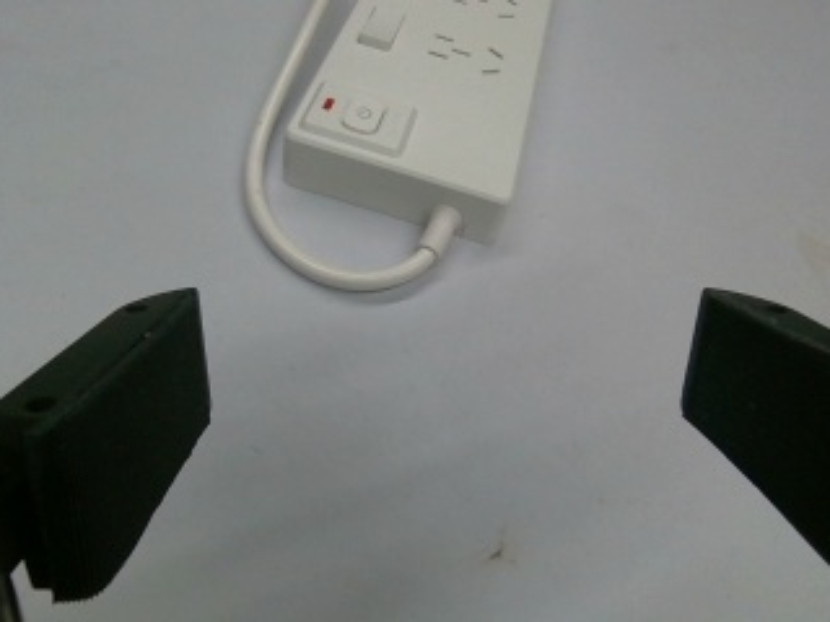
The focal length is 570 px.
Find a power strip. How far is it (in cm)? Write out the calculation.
Position in the image: (408, 125)
Opposite edges: (313, 81), (527, 123)
Size in the image = sqrt((527 - 313)^2 + (123 - 81)^2) = 218 px
True size ≈ 8.5 cm
Distance = focal length * true size / size in the image = 570 * 8.5 / 218 = 22.2 cm
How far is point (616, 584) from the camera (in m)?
0.162
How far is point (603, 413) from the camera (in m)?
0.189
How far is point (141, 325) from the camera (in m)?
0.083
